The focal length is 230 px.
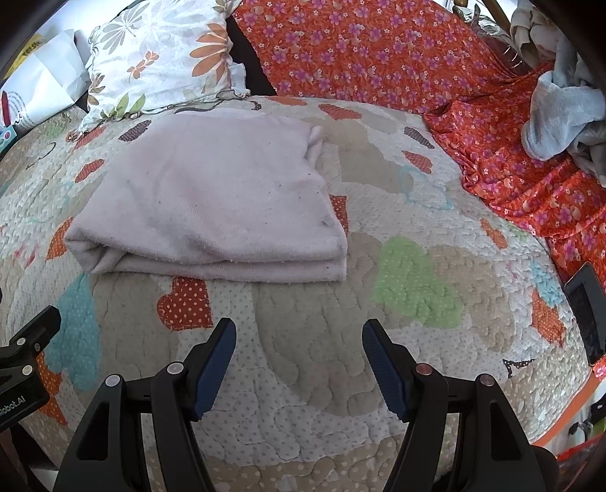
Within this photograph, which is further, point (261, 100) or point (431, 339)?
point (261, 100)

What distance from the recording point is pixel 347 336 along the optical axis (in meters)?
0.144

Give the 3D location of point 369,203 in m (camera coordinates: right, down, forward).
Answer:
(0.076, -0.061, 0.236)

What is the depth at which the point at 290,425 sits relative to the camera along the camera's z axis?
0.106 m

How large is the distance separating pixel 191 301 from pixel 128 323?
0.050m

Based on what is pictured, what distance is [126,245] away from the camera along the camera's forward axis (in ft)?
0.396

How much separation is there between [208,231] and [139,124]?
0.403 meters

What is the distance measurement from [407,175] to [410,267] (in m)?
0.172

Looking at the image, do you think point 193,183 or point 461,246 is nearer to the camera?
point 193,183

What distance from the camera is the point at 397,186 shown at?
0.267 meters

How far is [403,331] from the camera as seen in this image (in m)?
0.149

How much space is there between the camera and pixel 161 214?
0.129 metres

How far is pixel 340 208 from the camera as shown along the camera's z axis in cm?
22.4

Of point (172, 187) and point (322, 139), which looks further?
point (322, 139)

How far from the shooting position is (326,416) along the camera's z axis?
0.112 metres

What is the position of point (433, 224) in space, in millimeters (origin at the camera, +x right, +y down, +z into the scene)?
(154, -41, 233)

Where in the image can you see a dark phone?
(587, 310)

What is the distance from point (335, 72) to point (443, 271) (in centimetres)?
52.2
